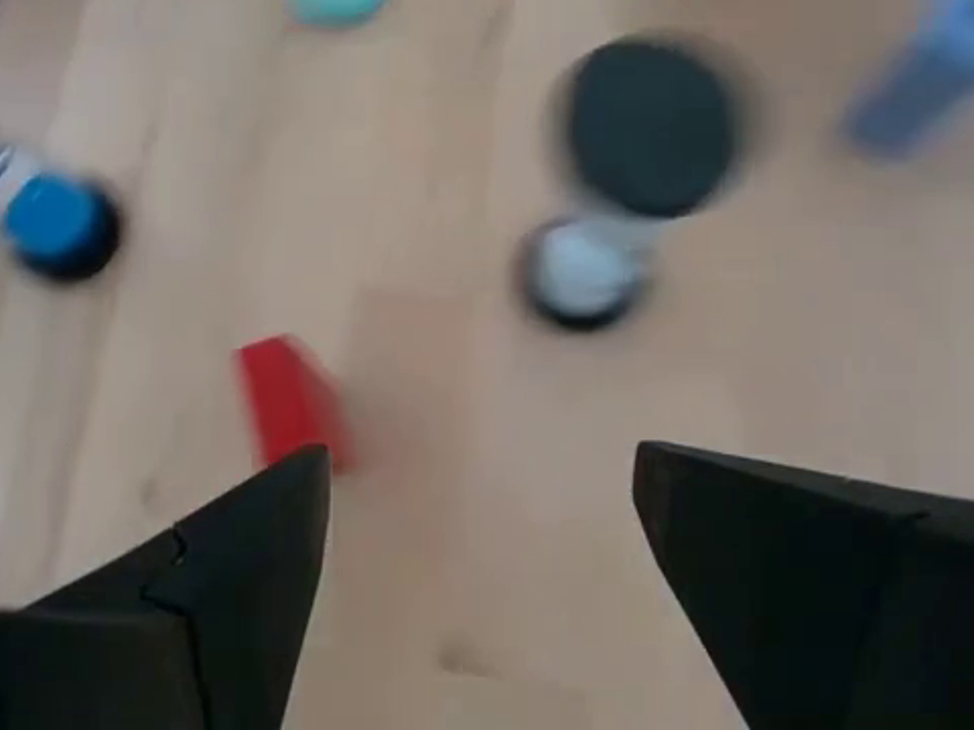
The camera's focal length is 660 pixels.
1. What lateral direction in this image must the red block at (293, 398) travel to become aligned with the gripper?
Right.
2. Based on the image, should the gripper go right or left to steer clear of the round black cap at (654, 110)?
Left.
3. Would moving the gripper ahead by 3.4 centimeters carry its fingertips past the round black cap at (654, 110)?
No.
